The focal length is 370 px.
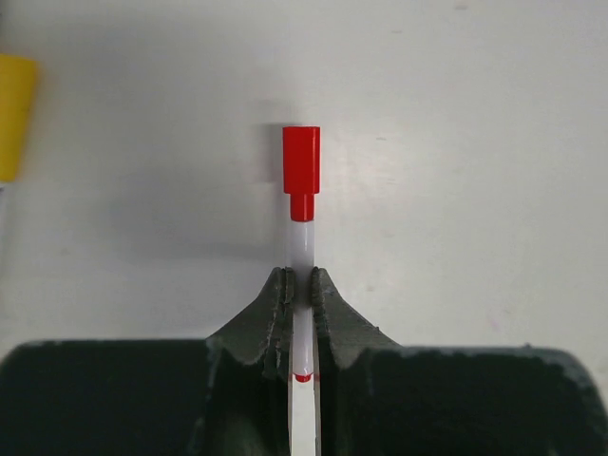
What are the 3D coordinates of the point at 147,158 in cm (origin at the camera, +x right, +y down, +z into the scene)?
(-5.9, -2.8, 14.0)

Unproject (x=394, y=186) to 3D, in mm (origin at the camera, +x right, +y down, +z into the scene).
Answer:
(39, -19, 161)

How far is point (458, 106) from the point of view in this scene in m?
0.158

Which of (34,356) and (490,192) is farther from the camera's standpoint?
(490,192)

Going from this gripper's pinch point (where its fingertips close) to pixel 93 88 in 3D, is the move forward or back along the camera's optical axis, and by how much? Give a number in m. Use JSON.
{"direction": "back", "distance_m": 0.019}

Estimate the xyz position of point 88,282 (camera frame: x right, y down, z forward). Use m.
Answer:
(-0.085, 0.020, 0.146)

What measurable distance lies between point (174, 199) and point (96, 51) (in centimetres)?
5.7

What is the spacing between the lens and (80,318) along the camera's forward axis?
148 mm

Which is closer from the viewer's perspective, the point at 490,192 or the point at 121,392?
the point at 121,392

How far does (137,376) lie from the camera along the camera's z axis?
3.2cm

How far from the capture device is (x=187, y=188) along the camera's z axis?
0.475ft

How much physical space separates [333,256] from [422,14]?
104 mm

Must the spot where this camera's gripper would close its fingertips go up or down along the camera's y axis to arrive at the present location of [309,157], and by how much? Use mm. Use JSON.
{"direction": "up", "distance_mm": 44}

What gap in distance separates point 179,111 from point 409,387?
0.437 feet

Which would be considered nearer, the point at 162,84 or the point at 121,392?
the point at 121,392

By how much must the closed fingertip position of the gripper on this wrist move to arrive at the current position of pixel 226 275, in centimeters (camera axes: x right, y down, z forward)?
(-3.3, 0.0, 0.7)

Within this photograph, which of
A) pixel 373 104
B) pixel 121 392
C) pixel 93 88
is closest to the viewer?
pixel 121 392

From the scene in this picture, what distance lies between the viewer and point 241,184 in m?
0.149

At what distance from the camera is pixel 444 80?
155mm

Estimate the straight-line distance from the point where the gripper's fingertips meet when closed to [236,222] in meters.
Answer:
0.035

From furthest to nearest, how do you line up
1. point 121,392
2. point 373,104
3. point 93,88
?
point 373,104 > point 93,88 > point 121,392

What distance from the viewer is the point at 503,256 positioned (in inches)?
7.10

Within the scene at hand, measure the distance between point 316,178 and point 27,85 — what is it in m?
0.099

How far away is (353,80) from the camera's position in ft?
0.484

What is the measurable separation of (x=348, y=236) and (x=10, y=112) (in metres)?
0.128

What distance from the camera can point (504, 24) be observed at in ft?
0.505

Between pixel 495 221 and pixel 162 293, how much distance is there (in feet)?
0.502
